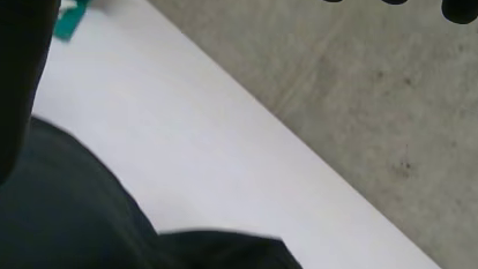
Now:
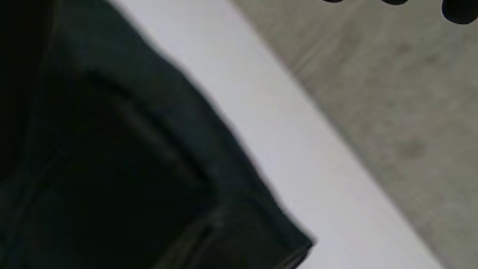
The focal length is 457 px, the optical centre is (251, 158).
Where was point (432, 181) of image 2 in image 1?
[428, 198]
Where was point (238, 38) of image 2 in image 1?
[219, 89]
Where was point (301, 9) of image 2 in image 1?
[275, 53]
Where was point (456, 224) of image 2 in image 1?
[459, 236]
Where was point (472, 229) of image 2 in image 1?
[476, 238]
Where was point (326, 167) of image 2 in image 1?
[324, 201]
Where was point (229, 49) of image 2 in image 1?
[212, 101]
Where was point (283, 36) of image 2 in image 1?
[261, 80]
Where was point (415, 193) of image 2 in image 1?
[414, 211]
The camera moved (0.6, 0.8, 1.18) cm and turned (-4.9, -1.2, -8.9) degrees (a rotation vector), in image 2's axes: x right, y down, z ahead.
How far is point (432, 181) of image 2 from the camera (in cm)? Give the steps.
Same point in image 1: (428, 198)
Lens distortion: small
Corrected for the turn = (428, 198) rotated by (4.9, 1.2, 8.9) degrees = (433, 187)
Parallax in y = 187 - 181 = 6 px, too small to triangulate
Estimated depth: about 61.9 cm
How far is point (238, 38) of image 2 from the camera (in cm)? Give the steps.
Same point in image 1: (219, 89)
Lens distortion: small
Corrected for the turn = (219, 89) rotated by (4.9, 1.2, 8.9) degrees = (242, 45)
Parallax in y = 45 - 38 = 7 px, too small to triangulate
Estimated depth: about 66.5 cm
